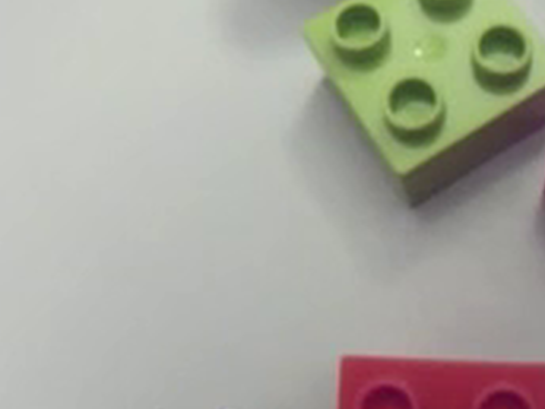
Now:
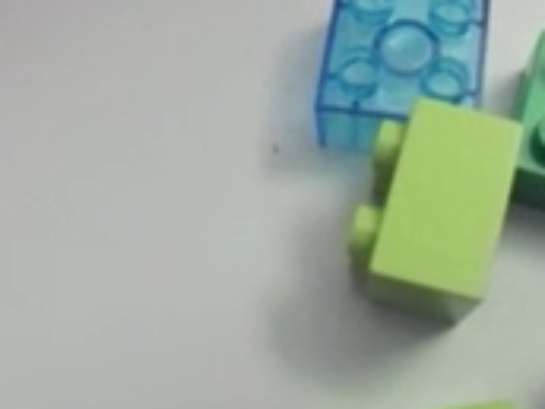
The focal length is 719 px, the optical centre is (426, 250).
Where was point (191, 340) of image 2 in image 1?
[156, 75]
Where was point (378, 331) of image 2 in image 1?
out of view
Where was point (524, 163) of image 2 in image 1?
out of view
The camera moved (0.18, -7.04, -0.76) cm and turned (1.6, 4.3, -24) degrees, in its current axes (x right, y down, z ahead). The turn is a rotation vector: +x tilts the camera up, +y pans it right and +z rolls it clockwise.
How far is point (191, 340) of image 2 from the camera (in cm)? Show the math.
Match in image 1: (156, 75)
Lens distortion: too large to triangulate
Estimated depth: about 13.8 cm
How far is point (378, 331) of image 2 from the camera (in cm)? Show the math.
Match in image 1: out of view, so can't triangulate
Estimated depth: about 14.2 cm
